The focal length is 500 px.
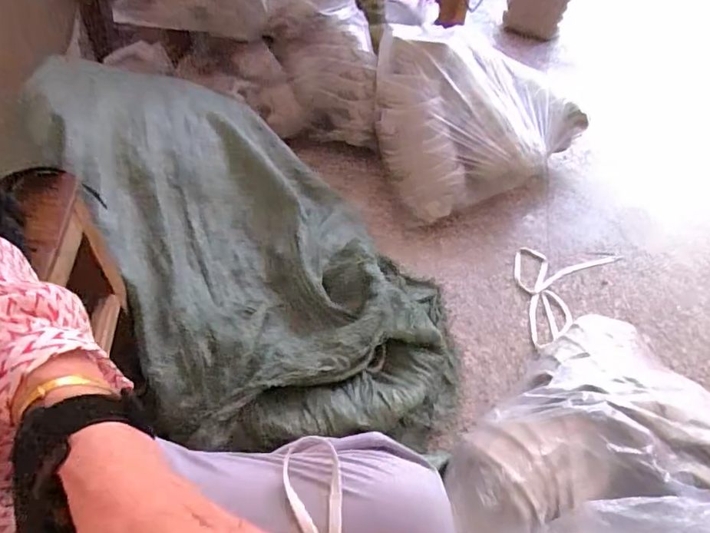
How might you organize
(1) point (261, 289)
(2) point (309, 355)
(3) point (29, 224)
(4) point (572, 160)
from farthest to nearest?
1. (4) point (572, 160)
2. (1) point (261, 289)
3. (2) point (309, 355)
4. (3) point (29, 224)

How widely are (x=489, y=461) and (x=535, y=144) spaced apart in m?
0.688

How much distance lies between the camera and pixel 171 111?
83.8 centimetres

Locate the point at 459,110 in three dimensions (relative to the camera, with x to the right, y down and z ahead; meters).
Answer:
(0.222, -0.331, 1.069)

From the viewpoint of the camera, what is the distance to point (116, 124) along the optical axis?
779 millimetres

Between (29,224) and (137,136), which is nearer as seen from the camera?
(29,224)

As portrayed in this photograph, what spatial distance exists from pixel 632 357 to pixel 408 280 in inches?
15.98

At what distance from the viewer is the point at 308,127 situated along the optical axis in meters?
1.138

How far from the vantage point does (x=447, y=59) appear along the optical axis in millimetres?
1068

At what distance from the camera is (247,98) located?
3.677 feet

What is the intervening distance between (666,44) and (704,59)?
0.170 metres

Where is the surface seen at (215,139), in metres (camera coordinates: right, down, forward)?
(-0.249, -0.226, 0.897)

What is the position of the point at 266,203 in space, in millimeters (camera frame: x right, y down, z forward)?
(-163, -117, 932)

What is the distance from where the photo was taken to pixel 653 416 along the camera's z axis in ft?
2.188

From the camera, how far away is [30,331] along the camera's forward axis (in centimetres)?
27.0

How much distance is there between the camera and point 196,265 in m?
0.823

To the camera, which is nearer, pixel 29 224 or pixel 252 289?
pixel 29 224

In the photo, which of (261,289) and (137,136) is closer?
(137,136)

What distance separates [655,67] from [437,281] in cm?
126.9

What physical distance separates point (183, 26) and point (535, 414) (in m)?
0.895

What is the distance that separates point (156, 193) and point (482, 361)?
2.067 ft

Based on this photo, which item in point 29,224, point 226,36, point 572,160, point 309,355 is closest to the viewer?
point 29,224

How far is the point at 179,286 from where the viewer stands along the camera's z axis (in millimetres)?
762
